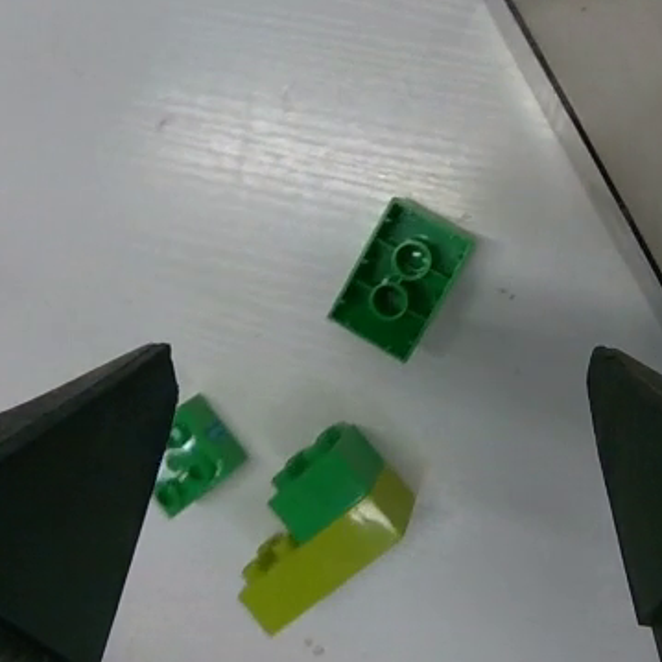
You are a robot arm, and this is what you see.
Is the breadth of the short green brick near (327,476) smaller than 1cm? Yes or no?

No.

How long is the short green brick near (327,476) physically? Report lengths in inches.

~1.6in.

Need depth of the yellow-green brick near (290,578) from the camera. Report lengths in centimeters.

~24.8cm.

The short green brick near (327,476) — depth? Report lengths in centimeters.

~24.4cm.

